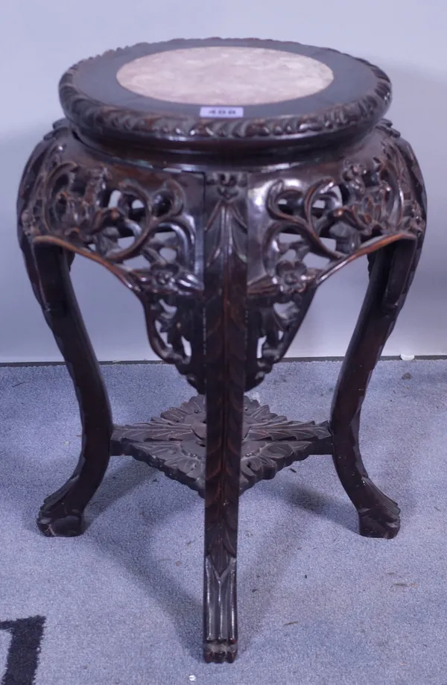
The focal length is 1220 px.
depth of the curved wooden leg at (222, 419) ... 1044 millimeters
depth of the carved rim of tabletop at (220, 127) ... 942 millimeters
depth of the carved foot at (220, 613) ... 1131 millimeters
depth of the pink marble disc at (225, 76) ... 1057 millimeters
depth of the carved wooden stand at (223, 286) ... 964 millimeters
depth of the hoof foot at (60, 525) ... 1264 millimeters
